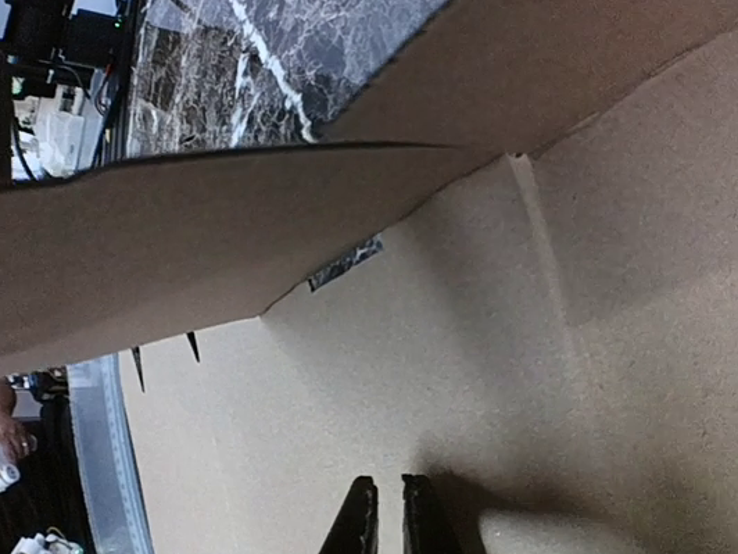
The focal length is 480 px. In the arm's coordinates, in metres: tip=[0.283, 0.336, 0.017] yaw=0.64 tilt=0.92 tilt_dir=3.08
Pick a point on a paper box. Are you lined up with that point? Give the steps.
Paper box: at (627, 338)
Going straight down, the gripper lands at: (416, 486)
Gap right in the image ≈ 0.047 m
Gap up in the image ≈ 0.036 m
Image right, in the arm's axes = (cos(yaw), sin(yaw)) = (cos(0.64), sin(0.64)) = (0.802, 0.597)
Image up, in the arm's axes = (-sin(yaw), cos(yaw)) = (-0.597, 0.802)
Move = gap right · image right + gap up · image up = 0.047 · (0.802, 0.597) + 0.036 · (-0.597, 0.802) = (0.016, 0.057) m
Target = tip + move = (0.283, 0.336) + (0.016, 0.057) = (0.299, 0.393) m
Length of the move = √(0.016² + 0.057²) = 0.059 m
Lined up (within 0.02 m)? 0.059 ≥ 0.02, so no
